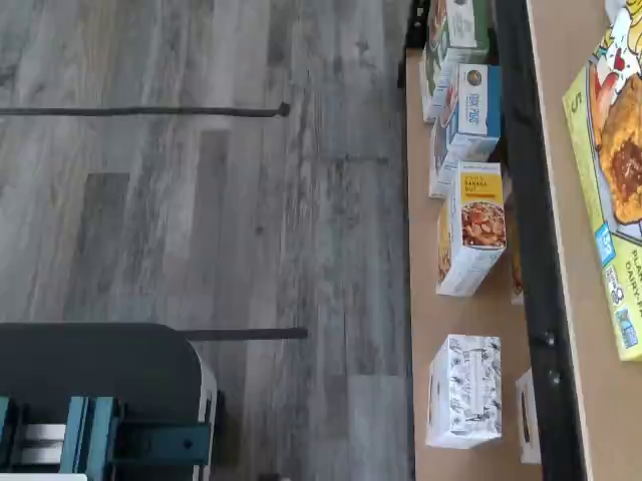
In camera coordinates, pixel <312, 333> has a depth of 101.9 centimeters.
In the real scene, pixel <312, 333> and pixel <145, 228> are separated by 36.2 centimeters, point to point.
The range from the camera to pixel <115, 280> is 106.9 centimeters.
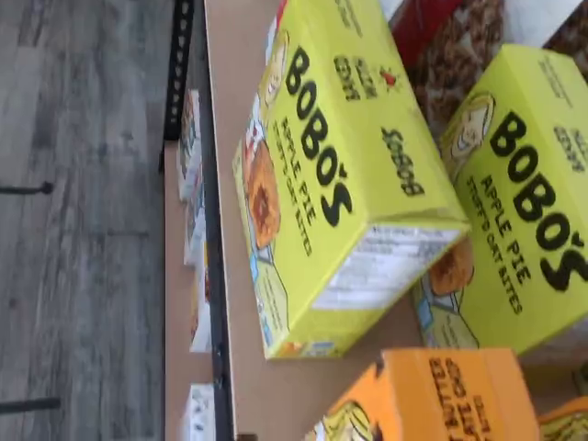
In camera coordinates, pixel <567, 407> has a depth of 23.7 centimeters.
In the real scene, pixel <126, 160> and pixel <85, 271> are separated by 30.6 centimeters, point to point.
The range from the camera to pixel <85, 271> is 110.6 centimeters.
